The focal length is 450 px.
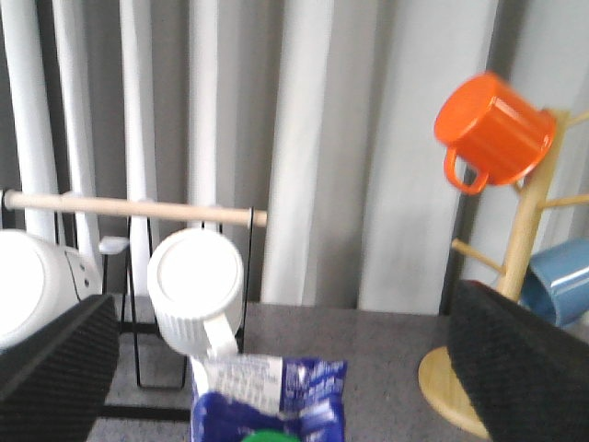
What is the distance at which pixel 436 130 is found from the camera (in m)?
0.403

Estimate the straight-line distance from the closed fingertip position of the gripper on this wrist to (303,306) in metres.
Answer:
0.505

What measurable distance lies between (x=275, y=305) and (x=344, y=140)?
236 mm

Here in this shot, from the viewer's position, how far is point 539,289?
1.479 feet

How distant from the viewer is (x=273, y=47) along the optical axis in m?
0.542

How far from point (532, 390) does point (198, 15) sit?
0.495 metres

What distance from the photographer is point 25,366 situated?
3.11 inches

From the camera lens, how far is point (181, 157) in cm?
57.2

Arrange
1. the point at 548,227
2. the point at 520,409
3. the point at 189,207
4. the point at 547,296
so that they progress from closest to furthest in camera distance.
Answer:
the point at 520,409 → the point at 189,207 → the point at 547,296 → the point at 548,227

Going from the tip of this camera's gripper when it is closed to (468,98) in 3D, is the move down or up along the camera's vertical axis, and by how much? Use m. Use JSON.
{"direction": "up", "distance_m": 0.121}

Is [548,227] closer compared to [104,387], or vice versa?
[104,387]

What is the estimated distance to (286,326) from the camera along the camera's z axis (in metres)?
0.561

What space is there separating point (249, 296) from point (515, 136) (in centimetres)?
40.6

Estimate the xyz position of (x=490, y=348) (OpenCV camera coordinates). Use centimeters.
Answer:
(4.2, 3.1, 9.8)

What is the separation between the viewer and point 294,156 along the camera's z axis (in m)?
0.542

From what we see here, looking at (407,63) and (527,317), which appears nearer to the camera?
(527,317)

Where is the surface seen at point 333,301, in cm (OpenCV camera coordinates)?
(5.5, 13.9, 63.5)

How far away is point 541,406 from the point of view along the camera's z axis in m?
0.081

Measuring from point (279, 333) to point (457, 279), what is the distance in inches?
10.04

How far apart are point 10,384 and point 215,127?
46.7cm

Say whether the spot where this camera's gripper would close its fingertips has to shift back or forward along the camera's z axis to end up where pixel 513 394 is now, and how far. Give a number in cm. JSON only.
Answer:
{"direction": "back", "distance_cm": 2.6}

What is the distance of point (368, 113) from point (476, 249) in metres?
0.230

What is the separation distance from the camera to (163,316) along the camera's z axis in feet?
1.145

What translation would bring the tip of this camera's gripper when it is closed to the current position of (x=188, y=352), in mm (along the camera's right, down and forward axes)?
(-89, 93, 269)

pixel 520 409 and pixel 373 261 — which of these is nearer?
pixel 520 409

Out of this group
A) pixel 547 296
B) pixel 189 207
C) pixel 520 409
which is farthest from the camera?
pixel 547 296

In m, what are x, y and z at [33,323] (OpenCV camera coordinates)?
(-0.191, 0.089, 0.335)
